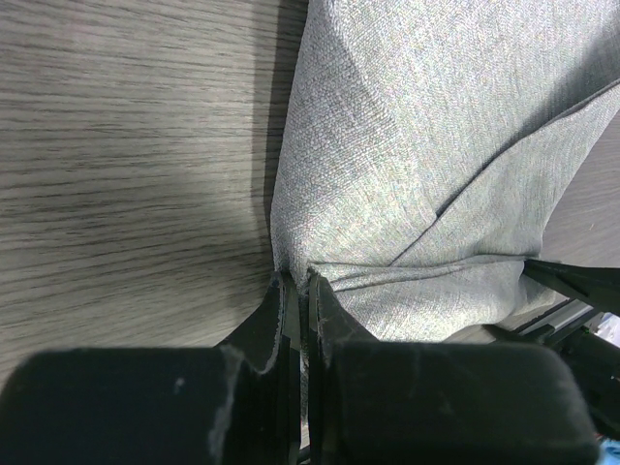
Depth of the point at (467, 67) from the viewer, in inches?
The distance from the camera to the point at (467, 67) is 6.5 inches.
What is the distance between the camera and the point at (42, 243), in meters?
The estimated depth of the point at (42, 243) from the camera is 0.099 meters.
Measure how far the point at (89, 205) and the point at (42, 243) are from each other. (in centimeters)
From the point at (89, 205) to the point at (42, 243) it is 1.5 centimeters.
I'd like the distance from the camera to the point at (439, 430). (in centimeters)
The distance from the camera to the point at (439, 430) is 2.9 centimeters.
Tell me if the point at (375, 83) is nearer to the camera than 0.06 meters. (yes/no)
No
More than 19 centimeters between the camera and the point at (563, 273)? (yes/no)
Yes
